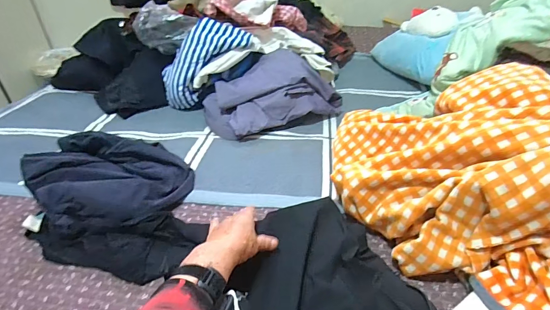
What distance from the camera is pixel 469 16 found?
113.9cm

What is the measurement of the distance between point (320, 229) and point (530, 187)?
0.315 m

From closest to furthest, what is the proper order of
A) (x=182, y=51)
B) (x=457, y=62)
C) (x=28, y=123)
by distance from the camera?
(x=457, y=62) < (x=182, y=51) < (x=28, y=123)

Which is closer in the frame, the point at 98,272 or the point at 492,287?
the point at 492,287

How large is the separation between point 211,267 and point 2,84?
72.30 inches

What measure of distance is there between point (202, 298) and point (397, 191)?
0.370 metres

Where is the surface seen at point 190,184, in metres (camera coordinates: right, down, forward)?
(-0.182, 0.063, 0.737)

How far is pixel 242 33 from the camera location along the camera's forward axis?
0.975 meters

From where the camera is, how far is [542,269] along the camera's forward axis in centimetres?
44.0

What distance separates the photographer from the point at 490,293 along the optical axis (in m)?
0.459

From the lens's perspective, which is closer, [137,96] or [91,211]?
[91,211]

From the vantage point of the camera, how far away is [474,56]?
806 mm

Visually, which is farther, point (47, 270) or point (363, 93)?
point (363, 93)

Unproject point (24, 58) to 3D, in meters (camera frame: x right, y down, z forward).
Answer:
(-1.278, -0.492, 1.770)

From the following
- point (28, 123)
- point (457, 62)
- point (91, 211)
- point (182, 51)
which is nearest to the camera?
point (91, 211)

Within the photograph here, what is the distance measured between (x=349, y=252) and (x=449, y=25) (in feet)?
2.877

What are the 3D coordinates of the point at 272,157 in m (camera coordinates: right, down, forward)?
(-0.005, 0.005, 0.843)

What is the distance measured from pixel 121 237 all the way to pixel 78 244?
7.1cm

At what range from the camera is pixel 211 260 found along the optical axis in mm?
420

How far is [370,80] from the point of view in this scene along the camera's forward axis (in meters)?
1.205

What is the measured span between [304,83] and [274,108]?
0.112 metres

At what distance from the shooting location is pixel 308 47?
1.047m

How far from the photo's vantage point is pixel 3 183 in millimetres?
784
